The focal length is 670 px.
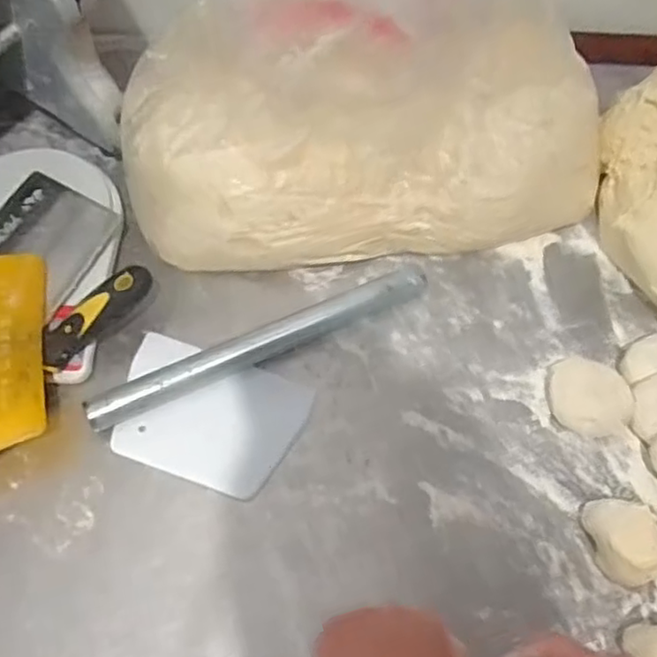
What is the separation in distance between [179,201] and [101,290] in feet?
0.315

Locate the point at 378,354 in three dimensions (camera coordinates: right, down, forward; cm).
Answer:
(4.2, 2.2, 55.9)

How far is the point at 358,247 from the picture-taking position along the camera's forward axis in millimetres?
593

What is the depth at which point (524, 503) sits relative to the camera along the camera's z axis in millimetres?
506

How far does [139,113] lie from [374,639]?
0.449m

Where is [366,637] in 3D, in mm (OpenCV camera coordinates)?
(22, 177, 382)

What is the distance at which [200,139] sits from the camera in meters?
0.538

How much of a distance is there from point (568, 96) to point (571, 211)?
4.02 inches

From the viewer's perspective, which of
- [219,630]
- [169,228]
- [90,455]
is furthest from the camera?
[169,228]

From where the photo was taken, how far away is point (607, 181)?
2.035 ft

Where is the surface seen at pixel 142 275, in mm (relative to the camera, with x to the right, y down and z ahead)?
(-150, -43, 535)

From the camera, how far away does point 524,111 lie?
58.2 centimetres

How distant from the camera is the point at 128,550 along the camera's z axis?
1.592 ft

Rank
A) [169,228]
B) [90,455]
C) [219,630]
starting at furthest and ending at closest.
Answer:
[169,228], [90,455], [219,630]

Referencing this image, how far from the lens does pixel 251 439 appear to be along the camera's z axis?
0.520 m

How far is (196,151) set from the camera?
0.536 meters

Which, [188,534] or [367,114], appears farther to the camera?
[367,114]

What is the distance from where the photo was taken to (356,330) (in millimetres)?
572

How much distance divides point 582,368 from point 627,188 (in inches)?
6.78

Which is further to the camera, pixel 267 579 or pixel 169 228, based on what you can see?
pixel 169 228

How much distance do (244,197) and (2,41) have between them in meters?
0.241

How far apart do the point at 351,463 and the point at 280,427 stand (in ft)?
0.203
